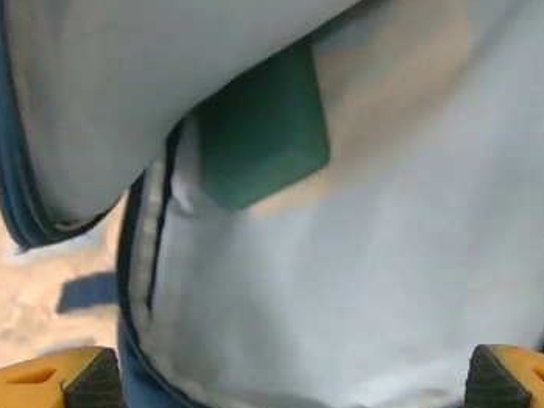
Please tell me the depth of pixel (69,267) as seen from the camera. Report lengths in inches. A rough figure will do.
20 inches

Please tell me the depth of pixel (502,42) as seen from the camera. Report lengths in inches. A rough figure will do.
9 inches

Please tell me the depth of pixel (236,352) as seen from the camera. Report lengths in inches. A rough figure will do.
10 inches

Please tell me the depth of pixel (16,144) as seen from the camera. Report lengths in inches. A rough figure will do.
7 inches

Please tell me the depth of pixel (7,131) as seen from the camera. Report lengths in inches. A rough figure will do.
6 inches

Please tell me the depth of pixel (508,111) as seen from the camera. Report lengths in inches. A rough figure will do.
9 inches

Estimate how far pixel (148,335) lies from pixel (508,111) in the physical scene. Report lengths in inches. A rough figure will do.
7 inches

